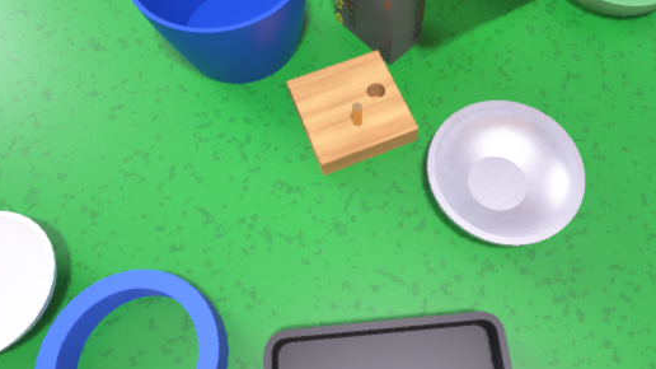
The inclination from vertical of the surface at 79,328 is 1°.
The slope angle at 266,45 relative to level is 79°.
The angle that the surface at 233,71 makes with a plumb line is 13°.
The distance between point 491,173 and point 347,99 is 11 centimetres.
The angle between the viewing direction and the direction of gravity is 22°.
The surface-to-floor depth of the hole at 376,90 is 2 centimetres.
